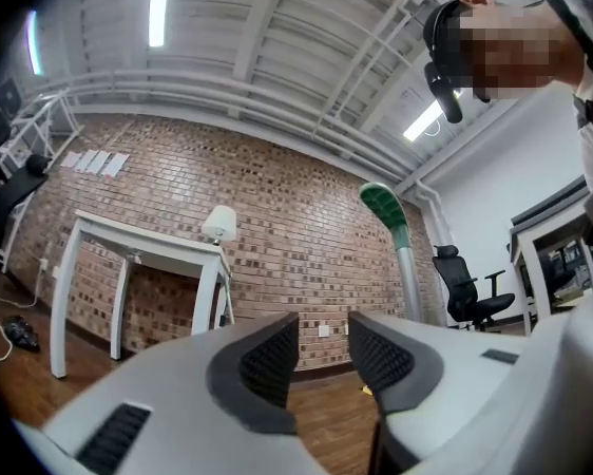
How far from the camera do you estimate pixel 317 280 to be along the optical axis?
4.198ft

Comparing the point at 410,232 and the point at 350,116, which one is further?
the point at 410,232

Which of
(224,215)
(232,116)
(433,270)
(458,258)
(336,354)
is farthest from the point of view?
(433,270)

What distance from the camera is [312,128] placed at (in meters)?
1.661

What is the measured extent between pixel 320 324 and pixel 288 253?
2.026 ft

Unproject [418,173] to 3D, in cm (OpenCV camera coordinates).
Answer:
(181.9, -98.4, 189.1)

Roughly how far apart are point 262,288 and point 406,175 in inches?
102.87

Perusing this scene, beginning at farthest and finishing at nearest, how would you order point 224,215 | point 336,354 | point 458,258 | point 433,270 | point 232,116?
1. point 433,270
2. point 232,116
3. point 458,258
4. point 336,354
5. point 224,215

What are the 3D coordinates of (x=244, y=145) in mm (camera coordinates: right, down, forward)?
(-593, -1011, 1586)

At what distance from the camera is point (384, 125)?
5.839 feet

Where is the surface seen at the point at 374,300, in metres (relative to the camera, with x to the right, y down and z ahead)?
(0.745, 0.620, 1.371)

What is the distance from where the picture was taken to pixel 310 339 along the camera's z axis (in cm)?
106.6

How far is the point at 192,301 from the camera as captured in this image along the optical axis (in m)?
0.922

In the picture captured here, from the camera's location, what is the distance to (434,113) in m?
1.041

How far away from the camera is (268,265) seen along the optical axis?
120.2 centimetres

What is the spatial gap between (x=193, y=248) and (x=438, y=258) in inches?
76.70

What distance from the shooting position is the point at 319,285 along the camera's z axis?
49.86 inches

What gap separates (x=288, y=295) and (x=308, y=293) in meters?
0.164

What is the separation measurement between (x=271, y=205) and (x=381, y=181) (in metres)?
1.925

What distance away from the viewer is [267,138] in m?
1.728

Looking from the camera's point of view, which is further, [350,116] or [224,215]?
[350,116]

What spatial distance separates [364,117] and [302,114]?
83.5 centimetres

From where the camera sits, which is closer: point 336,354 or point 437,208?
point 336,354
